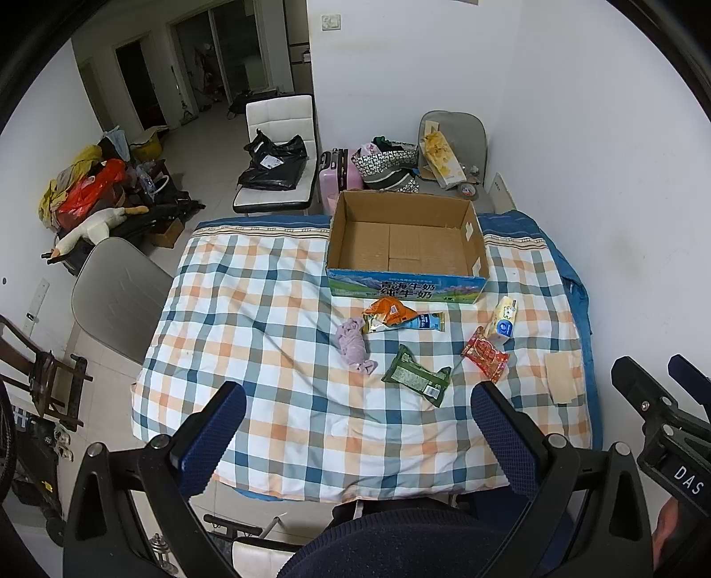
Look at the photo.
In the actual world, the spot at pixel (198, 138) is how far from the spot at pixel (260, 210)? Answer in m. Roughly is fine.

2.7 meters

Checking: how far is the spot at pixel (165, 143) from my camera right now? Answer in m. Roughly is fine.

2.7 meters

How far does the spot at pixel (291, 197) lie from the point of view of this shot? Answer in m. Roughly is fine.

1.3 meters

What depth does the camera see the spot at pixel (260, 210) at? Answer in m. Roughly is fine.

1.3 meters

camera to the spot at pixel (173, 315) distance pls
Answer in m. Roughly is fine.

0.6 meters

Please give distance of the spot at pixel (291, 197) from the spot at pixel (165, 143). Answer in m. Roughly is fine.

3.3 meters

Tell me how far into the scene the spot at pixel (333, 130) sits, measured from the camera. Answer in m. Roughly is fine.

1.3 meters

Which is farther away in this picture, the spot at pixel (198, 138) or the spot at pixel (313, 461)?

the spot at pixel (198, 138)

